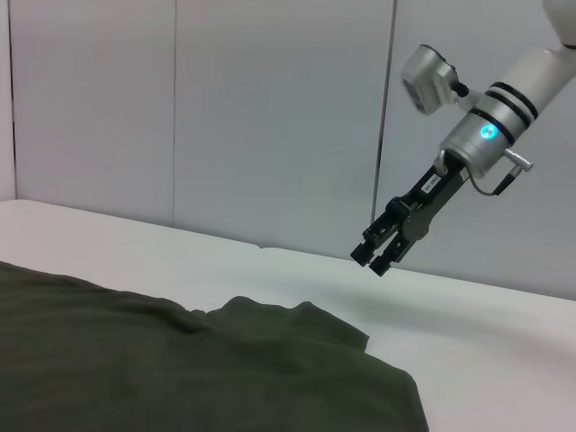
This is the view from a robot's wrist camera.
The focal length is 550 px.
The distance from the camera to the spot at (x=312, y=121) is 85.4 centimeters.
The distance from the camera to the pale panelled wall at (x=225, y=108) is 90.8 centimeters.
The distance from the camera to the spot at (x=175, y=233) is 95.6 centimeters.
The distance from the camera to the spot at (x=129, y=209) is 102.6 centimeters.
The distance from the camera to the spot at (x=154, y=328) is 56.8 centimeters.
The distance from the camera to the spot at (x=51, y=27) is 100.9 centimeters.
